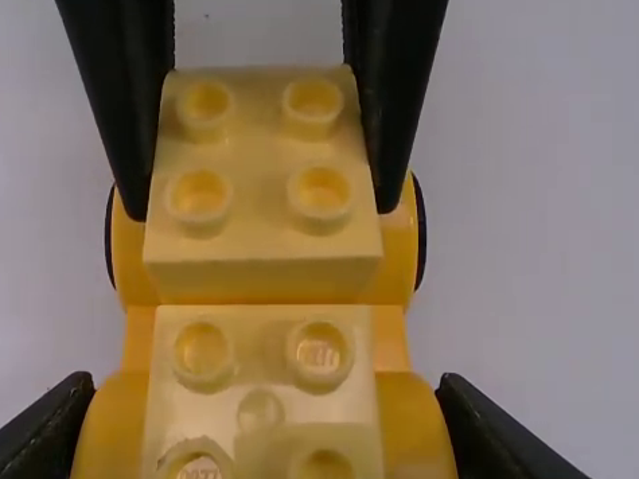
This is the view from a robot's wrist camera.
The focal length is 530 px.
Input: How far away from the fingertips is the pale yellow block at <262, 424>? Use a full sentence.
Output: The separation between the fingertips and the pale yellow block at <262, 424> measures 2.5 cm.
